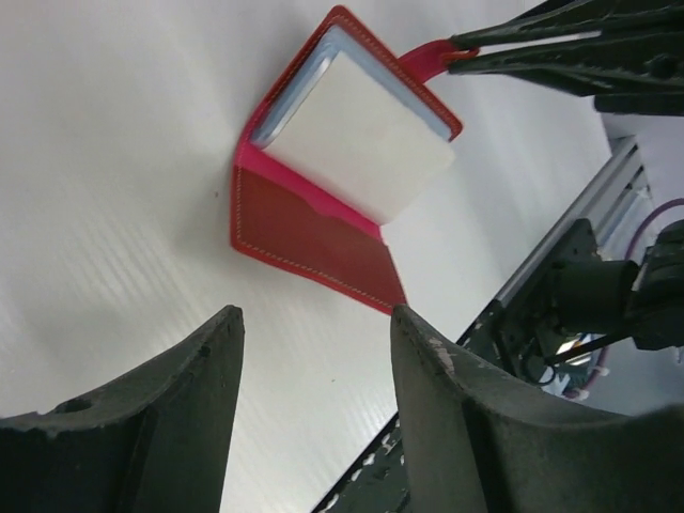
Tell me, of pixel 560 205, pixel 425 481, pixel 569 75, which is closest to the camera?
pixel 425 481

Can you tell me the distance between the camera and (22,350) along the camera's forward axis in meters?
0.168

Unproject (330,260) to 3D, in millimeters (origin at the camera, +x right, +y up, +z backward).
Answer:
(-6, -2, -221)

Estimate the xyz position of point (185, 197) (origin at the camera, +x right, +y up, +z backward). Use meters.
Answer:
(-0.074, 0.028, -0.214)

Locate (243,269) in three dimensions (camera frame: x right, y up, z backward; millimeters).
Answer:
(-50, -7, -231)

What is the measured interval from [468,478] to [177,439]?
4.8cm

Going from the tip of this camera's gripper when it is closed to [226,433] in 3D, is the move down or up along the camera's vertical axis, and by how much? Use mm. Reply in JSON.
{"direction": "down", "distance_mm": 27}

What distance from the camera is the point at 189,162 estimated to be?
0.216 metres

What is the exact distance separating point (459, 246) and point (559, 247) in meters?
0.145

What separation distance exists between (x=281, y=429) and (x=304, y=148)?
0.145 meters

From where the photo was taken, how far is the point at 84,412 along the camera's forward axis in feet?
0.220

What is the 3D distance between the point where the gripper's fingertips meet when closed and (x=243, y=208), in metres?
0.075

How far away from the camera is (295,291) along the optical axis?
25.1 cm

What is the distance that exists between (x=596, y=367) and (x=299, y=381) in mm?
353

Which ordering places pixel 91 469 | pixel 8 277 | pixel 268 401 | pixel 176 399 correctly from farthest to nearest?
pixel 268 401 > pixel 8 277 > pixel 176 399 > pixel 91 469

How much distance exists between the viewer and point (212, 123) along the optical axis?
22.5 centimetres

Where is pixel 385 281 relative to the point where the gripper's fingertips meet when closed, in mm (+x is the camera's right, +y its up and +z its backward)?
(31, 6, -94)

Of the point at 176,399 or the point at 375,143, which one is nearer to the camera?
the point at 176,399

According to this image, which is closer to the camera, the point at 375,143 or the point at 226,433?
the point at 226,433

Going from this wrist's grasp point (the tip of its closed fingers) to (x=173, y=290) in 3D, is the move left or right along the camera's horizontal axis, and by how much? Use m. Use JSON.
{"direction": "left", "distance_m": 0.068}

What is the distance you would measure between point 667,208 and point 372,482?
0.575 m

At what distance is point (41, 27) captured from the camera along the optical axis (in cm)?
17.9

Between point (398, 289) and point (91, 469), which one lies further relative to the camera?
point (398, 289)

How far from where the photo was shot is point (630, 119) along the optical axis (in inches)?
23.53

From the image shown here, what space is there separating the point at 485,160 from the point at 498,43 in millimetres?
191

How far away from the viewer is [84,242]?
185 millimetres

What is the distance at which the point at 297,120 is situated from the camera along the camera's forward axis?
222 mm
